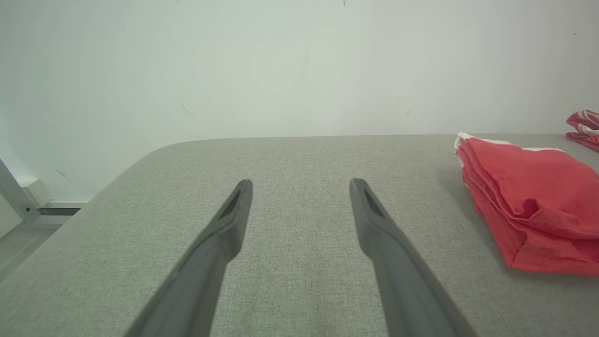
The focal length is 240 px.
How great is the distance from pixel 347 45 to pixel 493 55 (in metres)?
0.36

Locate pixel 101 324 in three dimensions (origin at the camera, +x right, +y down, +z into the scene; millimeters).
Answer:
(-161, 126, 177)

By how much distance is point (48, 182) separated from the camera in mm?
720

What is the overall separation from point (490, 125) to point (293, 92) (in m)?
0.56

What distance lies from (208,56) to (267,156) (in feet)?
1.12

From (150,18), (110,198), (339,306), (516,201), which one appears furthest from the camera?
(150,18)

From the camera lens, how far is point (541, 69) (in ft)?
1.93

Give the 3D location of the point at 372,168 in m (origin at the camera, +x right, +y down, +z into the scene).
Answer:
(0.105, 0.000, 0.343)

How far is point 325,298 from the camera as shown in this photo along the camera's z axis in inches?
7.48

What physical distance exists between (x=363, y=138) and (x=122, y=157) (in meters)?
0.69

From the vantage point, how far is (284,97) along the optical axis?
0.62m

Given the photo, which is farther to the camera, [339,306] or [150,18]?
[150,18]

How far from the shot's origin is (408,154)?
388 millimetres

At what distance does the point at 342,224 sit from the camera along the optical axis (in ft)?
0.82

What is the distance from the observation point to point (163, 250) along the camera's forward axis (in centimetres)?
23.6

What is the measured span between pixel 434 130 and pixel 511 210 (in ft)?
1.68

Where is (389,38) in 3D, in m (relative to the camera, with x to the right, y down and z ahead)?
(0.211, -0.303, 0.562)

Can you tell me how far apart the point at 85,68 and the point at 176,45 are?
0.807 feet

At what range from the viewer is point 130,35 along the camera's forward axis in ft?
1.79

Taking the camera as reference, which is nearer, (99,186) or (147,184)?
(147,184)

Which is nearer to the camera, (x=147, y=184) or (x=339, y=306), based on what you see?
(x=339, y=306)

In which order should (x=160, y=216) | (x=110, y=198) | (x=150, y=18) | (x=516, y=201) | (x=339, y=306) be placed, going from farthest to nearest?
1. (x=150, y=18)
2. (x=110, y=198)
3. (x=160, y=216)
4. (x=516, y=201)
5. (x=339, y=306)

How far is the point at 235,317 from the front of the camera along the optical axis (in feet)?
0.59
